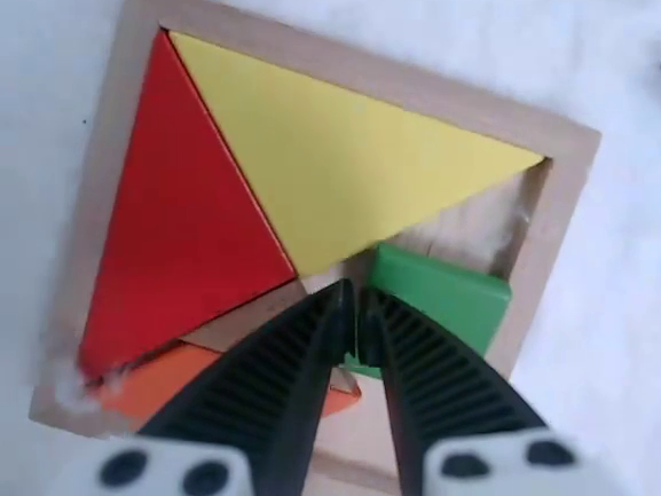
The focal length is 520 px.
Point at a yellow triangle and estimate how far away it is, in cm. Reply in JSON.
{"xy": [345, 168], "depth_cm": 13.5}
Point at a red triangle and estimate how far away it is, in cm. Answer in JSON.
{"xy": [191, 249], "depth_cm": 13.7}
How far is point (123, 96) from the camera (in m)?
0.134
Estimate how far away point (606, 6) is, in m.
0.138
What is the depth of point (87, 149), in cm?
14.2
